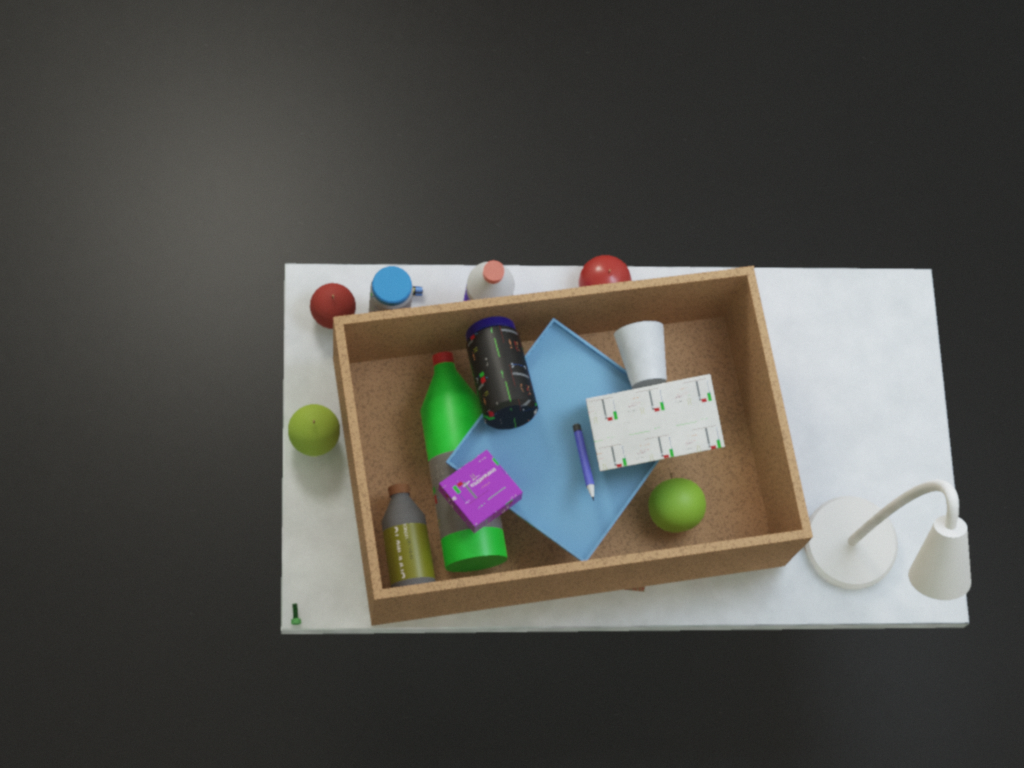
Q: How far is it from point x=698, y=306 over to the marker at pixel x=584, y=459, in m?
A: 0.32m
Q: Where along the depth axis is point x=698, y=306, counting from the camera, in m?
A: 2.81m
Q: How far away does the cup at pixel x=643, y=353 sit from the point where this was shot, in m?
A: 2.65m
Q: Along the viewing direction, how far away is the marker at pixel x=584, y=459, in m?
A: 2.65m
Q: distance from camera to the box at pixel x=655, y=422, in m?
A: 2.61m
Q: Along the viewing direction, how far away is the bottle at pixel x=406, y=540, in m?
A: 2.65m
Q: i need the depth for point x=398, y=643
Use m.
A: 3.34m
